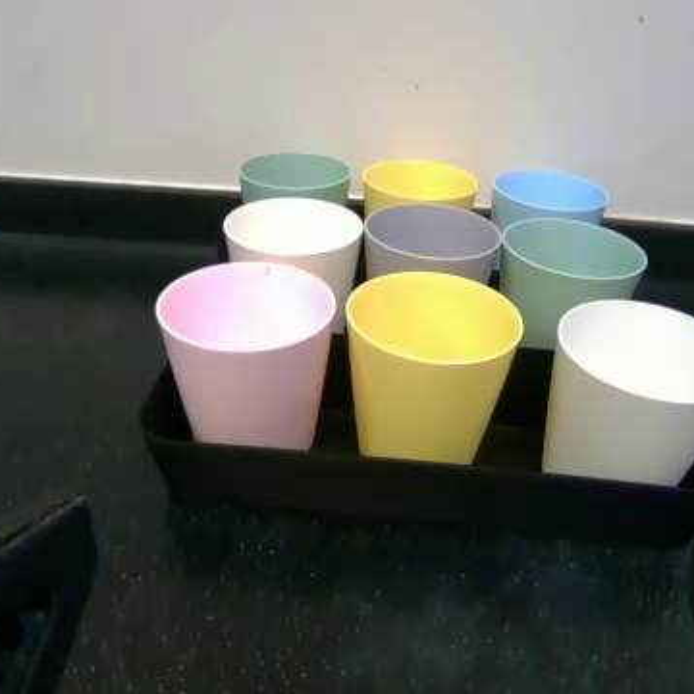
1. Looking at the pink cup, how wide is it? Roughly is fine.
That'd be about 0.07 m.
2. Give the 3D distance separating the black plastic tray at (498, 494) and the pink cup at (245, 311). Roughly is fine.
approx 0.14 m
3. So how far away from us is the black plastic tray at (498, 494) in this picture? Roughly is fine.
Close to 0.27 m.
4. Find the depth of the pink cup. Roughly is fine.
Approximately 0.29 m.
